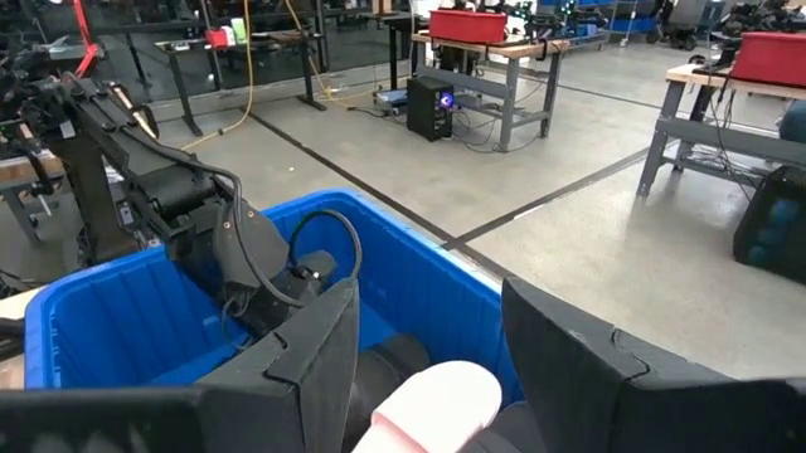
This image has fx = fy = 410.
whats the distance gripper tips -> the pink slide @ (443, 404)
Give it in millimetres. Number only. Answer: 374
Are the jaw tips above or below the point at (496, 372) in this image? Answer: above
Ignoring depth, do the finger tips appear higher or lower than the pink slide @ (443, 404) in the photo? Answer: higher
